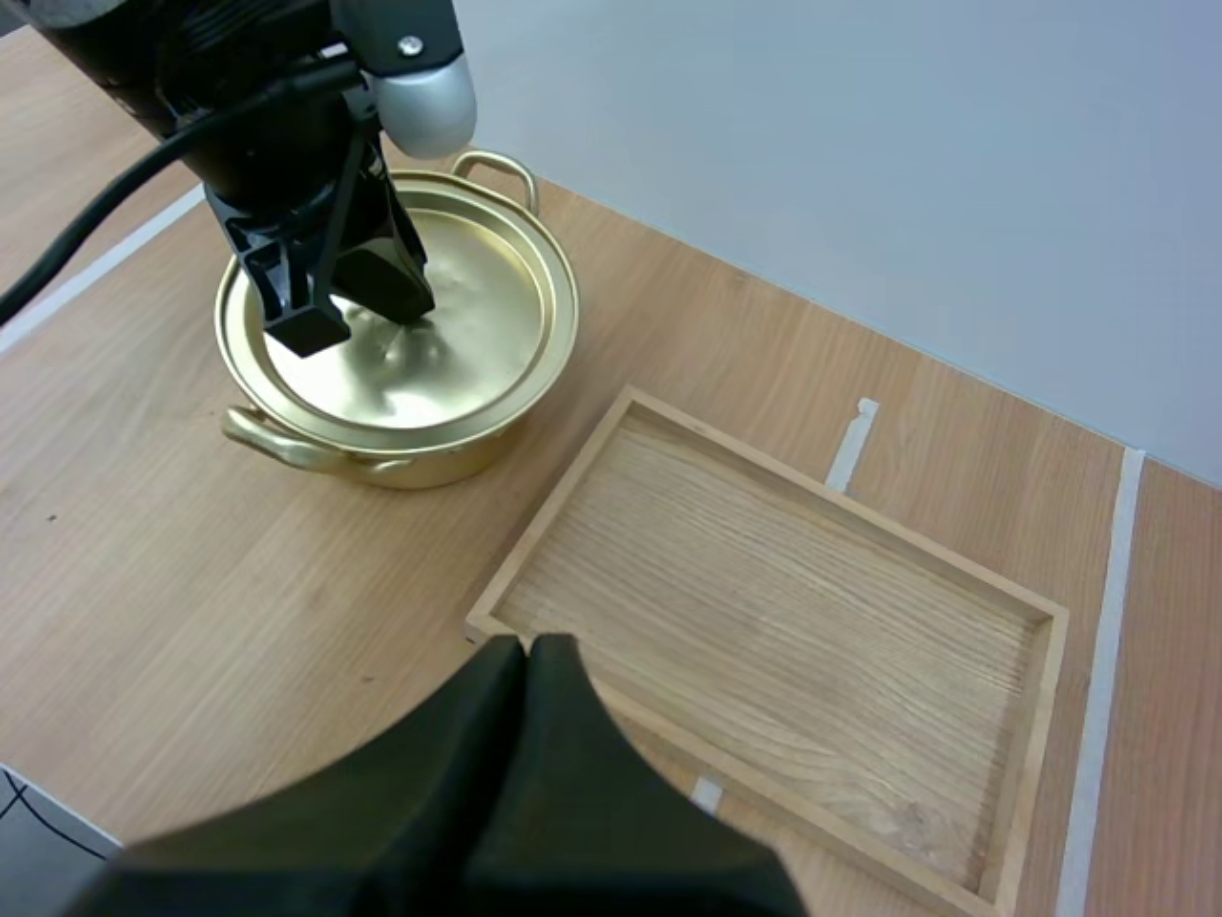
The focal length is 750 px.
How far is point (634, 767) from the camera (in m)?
0.07
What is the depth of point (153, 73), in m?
0.19
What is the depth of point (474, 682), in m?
0.10
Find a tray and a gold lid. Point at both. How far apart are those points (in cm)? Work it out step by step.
Tray: pixel (837, 667), depth ≈ 36.3 cm
Gold lid: pixel (440, 383), depth ≈ 34.1 cm
Offset in the image plane ≈ 23.3 cm
Depth offset = 36.3 - 34.1 = 2.2 cm
Total distance = √(offset in the image plane² + depth offset²) = √(23.3² + 2.2²) = 23.4 cm
